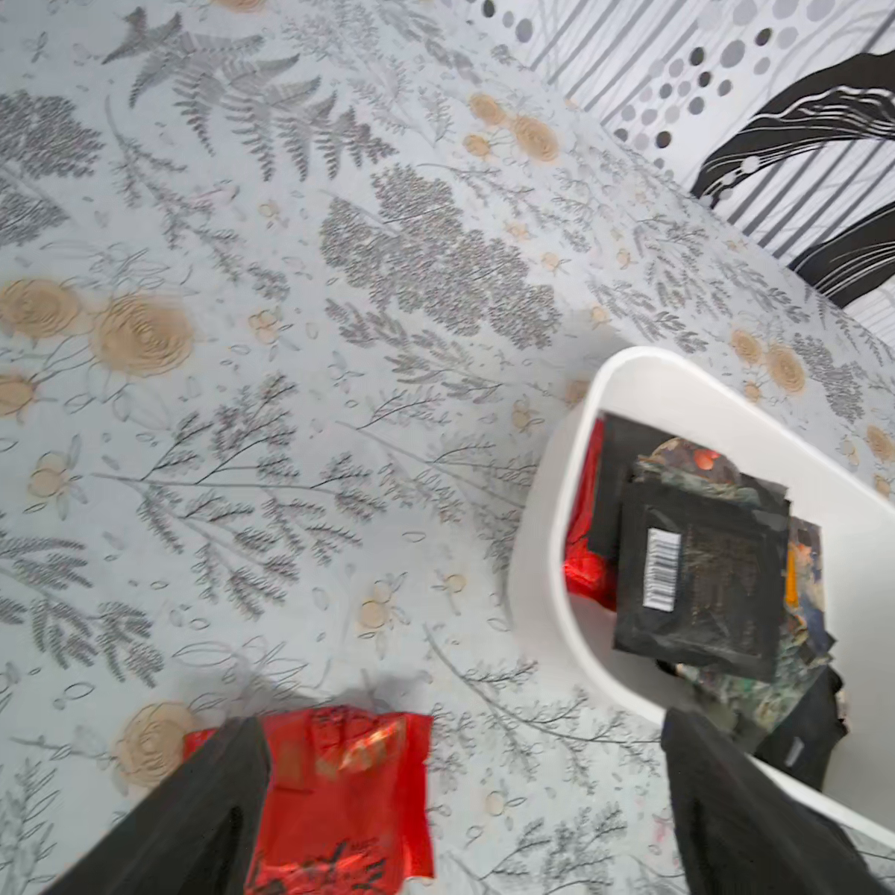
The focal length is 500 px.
Does reaching the shiny red sachet at (342, 799) mean moving the hand left or right? Tell me briefly. My answer: left.
For pointing straight at the shiny red sachet at (342, 799), is the needed shift up or down in the camera frame? Answer in a sentence. Move down in the image.
Please report the distance between the lens and the shiny red sachet at (342, 799). Answer in a sentence. It's 0.183 m away.
